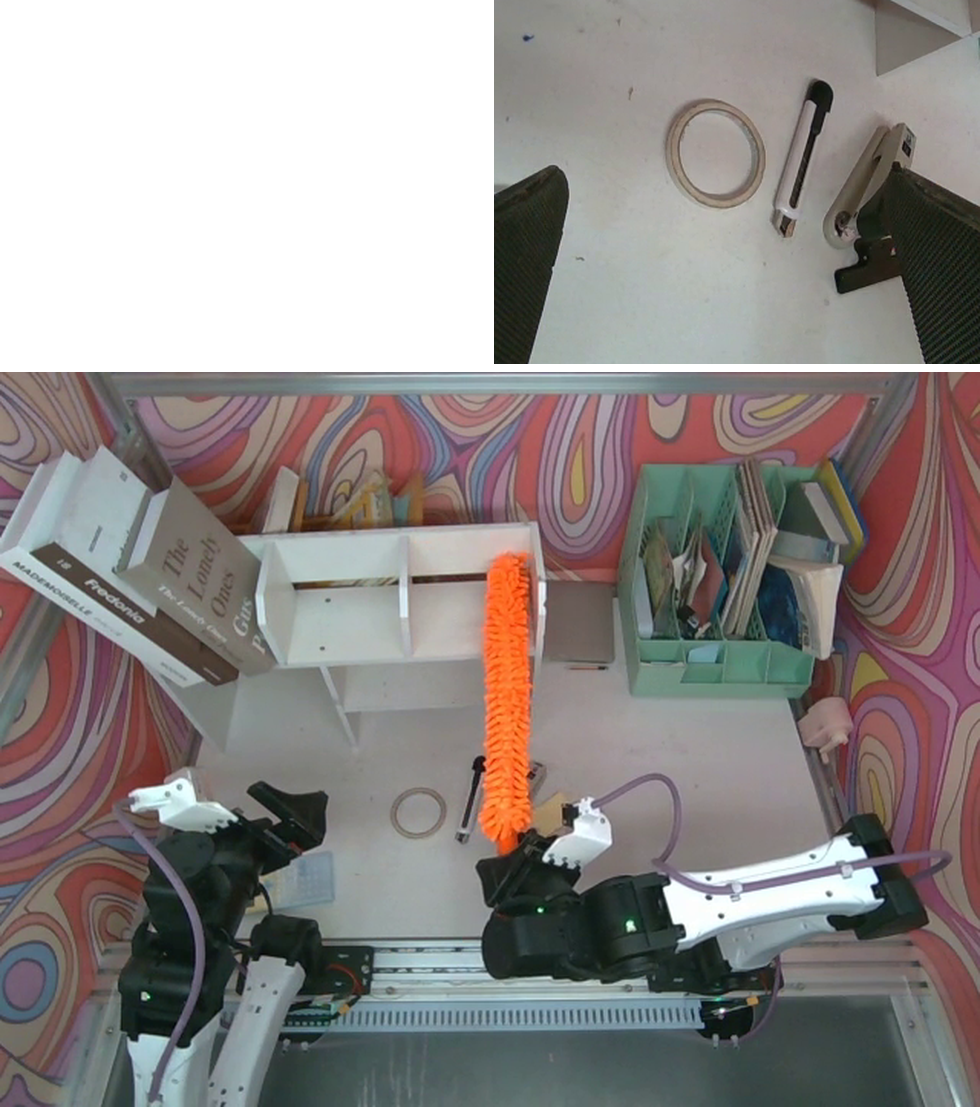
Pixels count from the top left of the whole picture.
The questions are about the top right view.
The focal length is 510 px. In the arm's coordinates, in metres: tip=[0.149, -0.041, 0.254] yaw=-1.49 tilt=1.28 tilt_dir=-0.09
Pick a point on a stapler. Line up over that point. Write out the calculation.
Stapler: at (867, 186)
Spot straight below the gripper: (539, 248)
Gap right in the picture ≈ 0.289 m
Gap up in the picture ≈ 0.072 m
Picture right, in the arm's axes = (cos(yaw), sin(yaw)) = (cos(-1.49), sin(-1.49)) = (0.081, -0.997)
Picture up, in the arm's axes = (-sin(yaw), cos(yaw)) = (0.997, 0.081)
Move = gap right * picture right + gap up * picture up = 0.289 * (0.081, -0.997) + 0.072 * (0.997, 0.081) = (0.095, -0.282) m
Target = tip + move = (0.149, -0.041) + (0.095, -0.282) = (0.244, -0.323) m
Distance to move = sqrt(0.095^2 + (-0.282)^2) = 0.298 m
Lined up before moving (within 0.02 m)? 0.298 >= 0.02, so no
